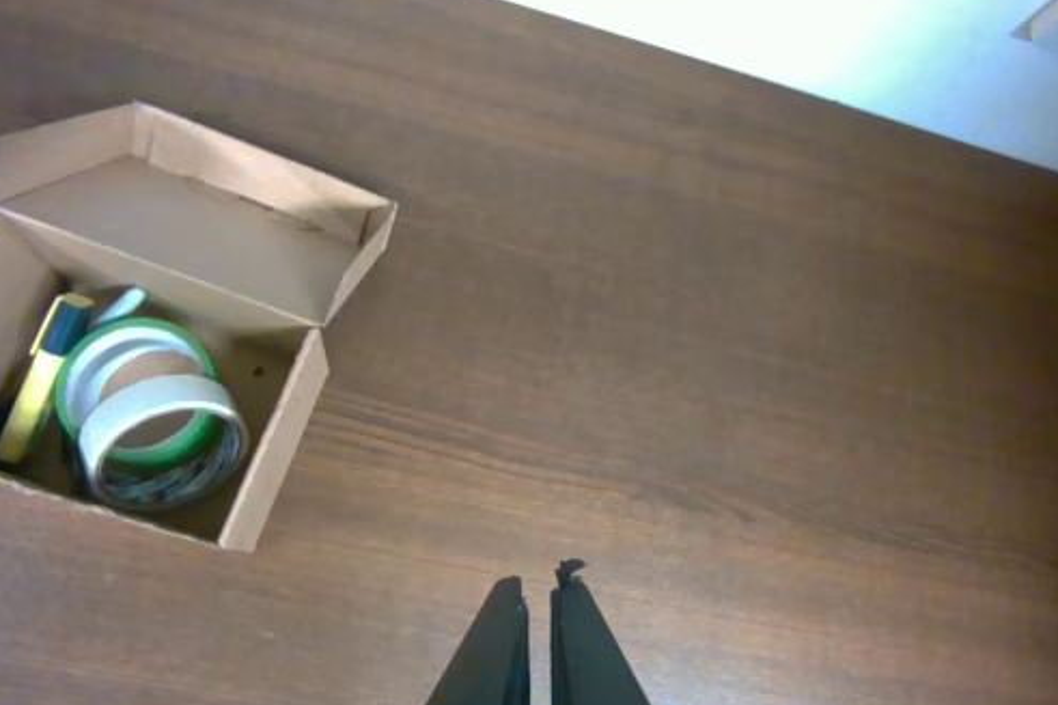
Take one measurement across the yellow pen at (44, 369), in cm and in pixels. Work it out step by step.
Actual size ≈ 11.3 cm
Edges: (3, 459), (79, 293)
Size in pixels = √((79 - 3)² + (459 - 293)²) = 183 px
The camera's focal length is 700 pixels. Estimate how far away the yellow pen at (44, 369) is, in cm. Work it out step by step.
Distance = focal length × actual size / size in pixels = 700 × 11.3 / 183 = 43.2 cm
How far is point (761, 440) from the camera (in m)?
0.57
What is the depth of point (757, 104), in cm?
67.1
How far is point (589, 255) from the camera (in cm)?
58.4
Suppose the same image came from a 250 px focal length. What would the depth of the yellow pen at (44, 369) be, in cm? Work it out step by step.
Distance = focal length × actual size / size in pixels = 250 × 11.3 / 183 = 15.4 cm
